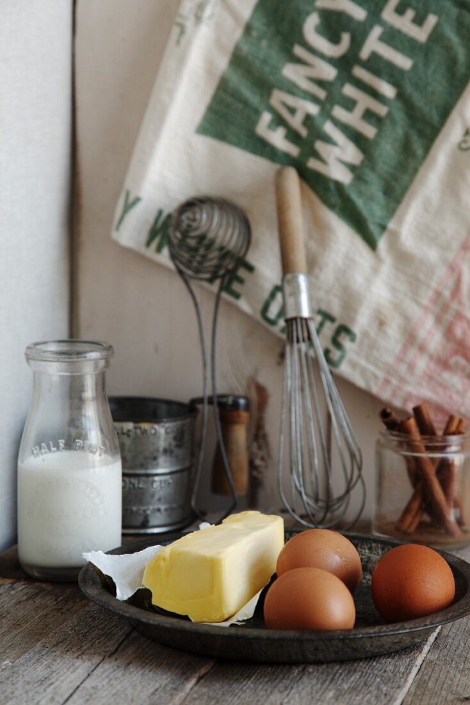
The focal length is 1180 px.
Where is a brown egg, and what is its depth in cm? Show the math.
Position in the image: (308, 601)
Edges: (265, 599), (353, 604)
Size in the image = √((353 − 265)² + (604 − 599)²) = 88 px
Physical size ≈ 4.4 cm
Depth = focal length × physical size / size in the image = 1180 × 4.4 / 88 = 59.0 cm
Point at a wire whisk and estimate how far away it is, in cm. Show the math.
Position in the image: (310, 395)
Edges: (282, 170), (327, 525)
Size in the image = √((327 − 282)² + (525 − 170)²) = 358 px
Physical size ≈ 24.7 cm
Depth = focal length × physical size / size in the image = 1180 × 24.7 / 358 = 81.4 cm
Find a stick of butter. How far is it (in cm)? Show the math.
Position in the image: (216, 566)
Edges: (152, 600), (283, 531)
Size in the image = √((283 − 152)² + (600 − 531)²) = 148 px
Physical size ≈ 7.7 cm
Depth = focal length × physical size / size in the image = 1180 × 7.7 / 148 = 61.4 cm
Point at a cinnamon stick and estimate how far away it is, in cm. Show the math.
Position in the image: (418, 493)
Edges: (411, 533), (426, 404)
Size in the image = √((426 − 411)² + (533 − 404)²) = 130 px
Physical size ≈ 8.5 cm
Depth = focal length × physical size / size in the image = 1180 × 8.5 / 130 = 77.2 cm
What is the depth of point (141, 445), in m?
0.786
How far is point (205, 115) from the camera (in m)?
0.816
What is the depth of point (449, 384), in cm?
80.4
